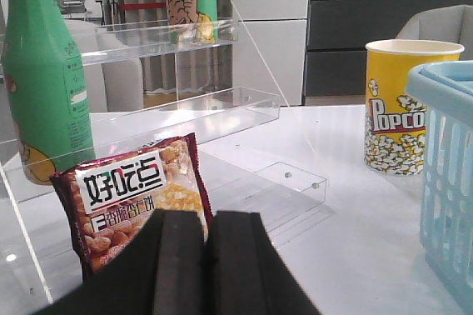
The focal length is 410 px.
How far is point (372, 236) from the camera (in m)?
0.452
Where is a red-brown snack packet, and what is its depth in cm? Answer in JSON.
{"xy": [109, 195], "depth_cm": 34.9}
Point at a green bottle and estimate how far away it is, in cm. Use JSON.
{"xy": [41, 57], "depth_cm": 33.3}
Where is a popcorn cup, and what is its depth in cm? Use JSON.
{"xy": [394, 144], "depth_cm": 57.0}
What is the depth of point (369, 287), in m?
0.377
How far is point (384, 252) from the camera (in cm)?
42.6
